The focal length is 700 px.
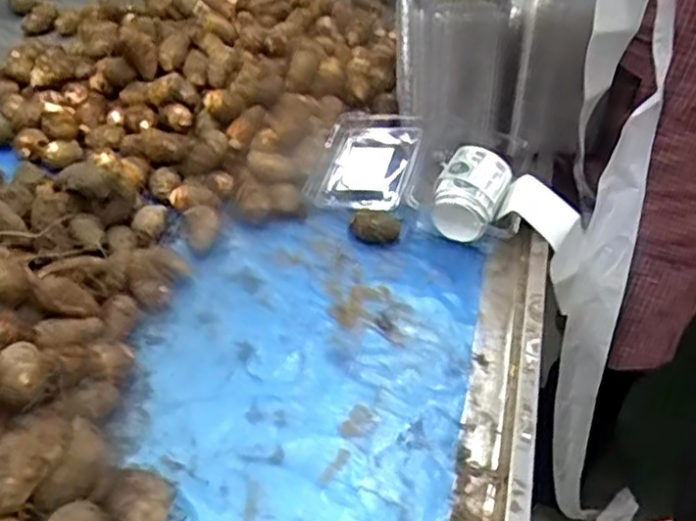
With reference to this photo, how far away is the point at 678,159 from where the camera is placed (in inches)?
33.61

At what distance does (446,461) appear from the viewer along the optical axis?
629 millimetres

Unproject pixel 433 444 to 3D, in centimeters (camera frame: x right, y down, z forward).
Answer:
(7.8, 16.8, 63.9)

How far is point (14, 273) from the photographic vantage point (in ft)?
2.091

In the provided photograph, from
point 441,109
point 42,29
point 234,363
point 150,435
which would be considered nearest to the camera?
point 150,435

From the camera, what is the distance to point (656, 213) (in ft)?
2.901

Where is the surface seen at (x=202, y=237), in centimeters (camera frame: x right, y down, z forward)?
(-16.4, -2.6, 79.1)

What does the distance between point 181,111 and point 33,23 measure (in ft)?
1.368

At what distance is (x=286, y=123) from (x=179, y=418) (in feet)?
1.313

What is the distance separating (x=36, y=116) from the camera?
2.963 feet

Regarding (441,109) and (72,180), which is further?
(441,109)

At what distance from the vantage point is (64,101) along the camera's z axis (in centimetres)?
94.9

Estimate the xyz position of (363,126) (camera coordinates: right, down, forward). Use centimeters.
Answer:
(2.0, -17.4, 91.2)

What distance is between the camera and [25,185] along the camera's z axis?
0.763 m

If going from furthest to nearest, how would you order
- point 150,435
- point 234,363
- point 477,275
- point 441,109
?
point 441,109, point 477,275, point 234,363, point 150,435

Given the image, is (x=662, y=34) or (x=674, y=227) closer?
(x=662, y=34)

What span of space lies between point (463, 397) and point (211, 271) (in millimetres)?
307

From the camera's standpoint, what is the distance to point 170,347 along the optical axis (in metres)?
0.709

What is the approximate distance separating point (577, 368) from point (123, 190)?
2.013 feet

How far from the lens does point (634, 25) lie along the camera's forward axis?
75.5cm

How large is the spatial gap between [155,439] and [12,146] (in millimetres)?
468

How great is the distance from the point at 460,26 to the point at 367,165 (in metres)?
0.197

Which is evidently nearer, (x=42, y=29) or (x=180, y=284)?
(x=180, y=284)
